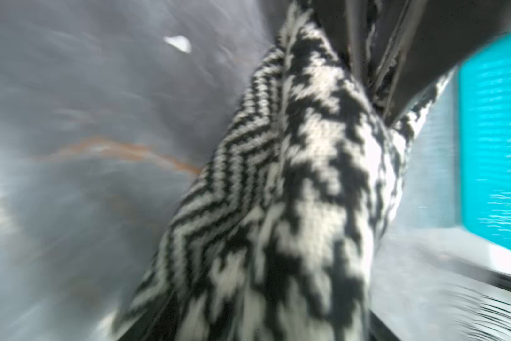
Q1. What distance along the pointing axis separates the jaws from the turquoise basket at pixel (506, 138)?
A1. approximately 9.6 inches

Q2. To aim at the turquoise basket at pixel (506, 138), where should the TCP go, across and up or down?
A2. 14.1 inches to the right / 0.0 inches up

